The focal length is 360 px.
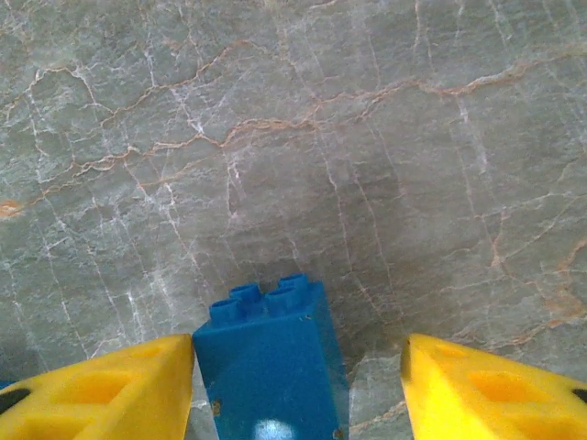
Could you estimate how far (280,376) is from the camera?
3.37 inches

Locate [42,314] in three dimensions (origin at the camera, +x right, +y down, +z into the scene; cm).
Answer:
(-9.4, 3.6, 13.2)

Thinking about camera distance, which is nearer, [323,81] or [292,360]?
[292,360]

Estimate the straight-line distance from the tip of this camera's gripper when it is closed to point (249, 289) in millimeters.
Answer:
24

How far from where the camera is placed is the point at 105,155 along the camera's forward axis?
0.12 metres

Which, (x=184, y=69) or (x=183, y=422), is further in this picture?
(x=184, y=69)

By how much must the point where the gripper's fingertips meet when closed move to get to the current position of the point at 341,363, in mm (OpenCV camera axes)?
(13, 10, 17)

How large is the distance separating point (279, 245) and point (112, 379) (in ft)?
0.20

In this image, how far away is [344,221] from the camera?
113 millimetres

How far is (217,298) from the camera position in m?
0.12

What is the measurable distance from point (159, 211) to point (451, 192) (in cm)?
9.5

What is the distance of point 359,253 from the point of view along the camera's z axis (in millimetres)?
113

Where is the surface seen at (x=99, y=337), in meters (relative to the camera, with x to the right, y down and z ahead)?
(-0.071, 0.044, 0.128)

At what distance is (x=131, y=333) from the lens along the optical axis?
0.13 meters

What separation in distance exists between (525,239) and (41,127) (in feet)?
0.54

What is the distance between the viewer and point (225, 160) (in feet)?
0.39

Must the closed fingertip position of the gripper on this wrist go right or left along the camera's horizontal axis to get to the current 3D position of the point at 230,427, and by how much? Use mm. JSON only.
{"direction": "left", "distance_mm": 17}

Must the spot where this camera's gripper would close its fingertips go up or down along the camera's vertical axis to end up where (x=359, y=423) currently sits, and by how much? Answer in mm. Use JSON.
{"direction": "down", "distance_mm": 32}

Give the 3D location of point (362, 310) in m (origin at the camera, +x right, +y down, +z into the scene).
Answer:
(0.021, 0.030, 0.114)

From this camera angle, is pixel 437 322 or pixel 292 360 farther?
pixel 437 322

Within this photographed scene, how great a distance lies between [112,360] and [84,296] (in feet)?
0.21

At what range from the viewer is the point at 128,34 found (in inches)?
4.73

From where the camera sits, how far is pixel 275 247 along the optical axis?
0.383 ft

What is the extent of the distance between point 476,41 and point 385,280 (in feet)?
0.25

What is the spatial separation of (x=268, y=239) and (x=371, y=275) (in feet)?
0.12
